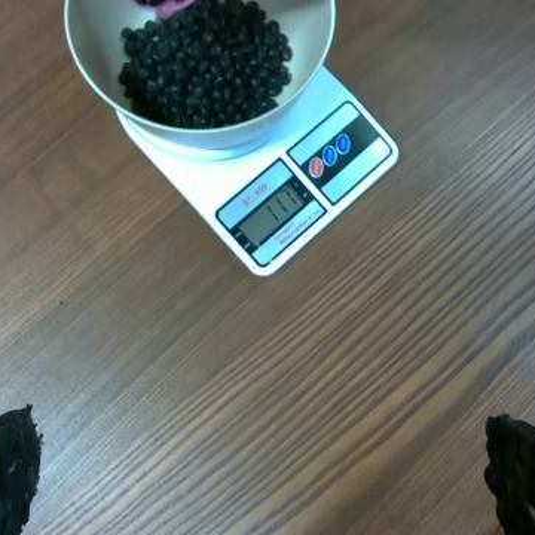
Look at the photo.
For the fingertips to meet the bowl at pixel (98,37), what sideways, vertical and forward/back shift is required? (Unit: cm)

It needs 11.9 centimeters left, 7.0 centimeters up and 28.8 centimeters forward.

How far away from the fingertips is the white scale at pixel (269,193)? (Unit: cm)

approx 28.3 centimeters

